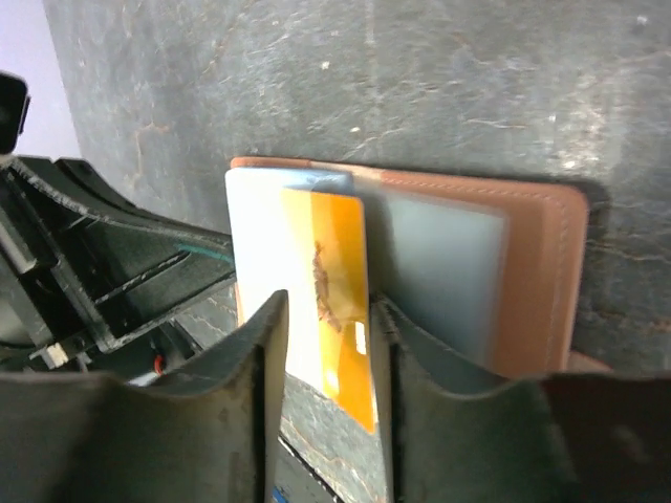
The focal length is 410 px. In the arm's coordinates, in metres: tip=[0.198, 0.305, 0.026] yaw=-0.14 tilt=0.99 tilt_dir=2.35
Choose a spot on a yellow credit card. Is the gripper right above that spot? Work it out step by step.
Yellow credit card: pixel (325, 220)
Where the gripper would land: (331, 300)
Error right in the image: about -0.002 m
Error up in the image: about 0.029 m
Image right, in the arm's axes = (cos(yaw), sin(yaw)) = (cos(-0.14), sin(-0.14)) = (0.990, -0.140)
Image up, in the arm's axes = (-sin(yaw), cos(yaw)) = (0.140, 0.990)
Move = error right * image right + error up * image up = -0.002 * (0.990, -0.140) + 0.029 * (0.140, 0.990) = (0.002, 0.029) m
New position = tip + move = (0.198, 0.305) + (0.002, 0.029) = (0.200, 0.334) m
Length of the move = sqrt(0.002^2 + 0.029^2) = 0.029 m
Lined up (within 0.02 m)? 0.029 >= 0.02, so no
